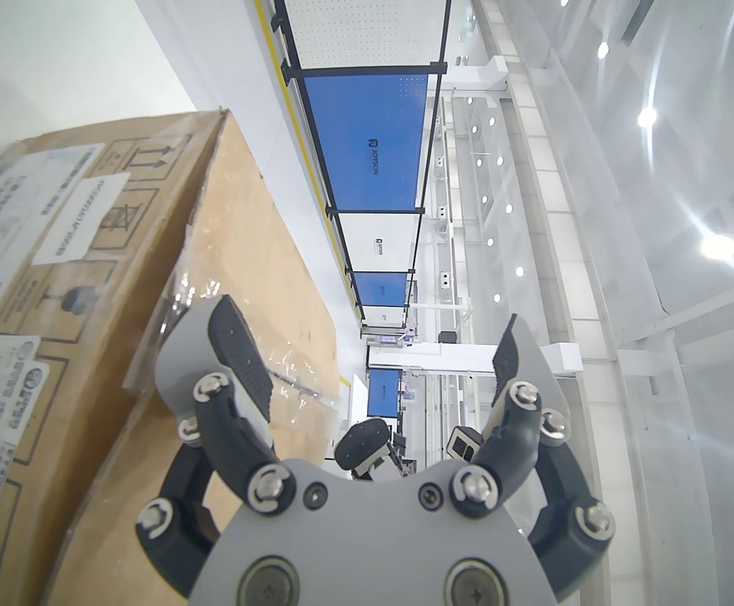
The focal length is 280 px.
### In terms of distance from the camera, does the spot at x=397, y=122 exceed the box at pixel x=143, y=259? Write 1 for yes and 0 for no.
1

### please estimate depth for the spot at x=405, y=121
7.3 feet

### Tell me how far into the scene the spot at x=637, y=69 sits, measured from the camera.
11.2 feet

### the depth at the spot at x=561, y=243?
15.9 feet

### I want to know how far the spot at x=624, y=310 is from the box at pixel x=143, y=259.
19.0 feet

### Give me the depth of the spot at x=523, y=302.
18.7 feet

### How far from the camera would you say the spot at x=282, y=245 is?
0.7 feet

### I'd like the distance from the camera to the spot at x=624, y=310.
13.9 feet

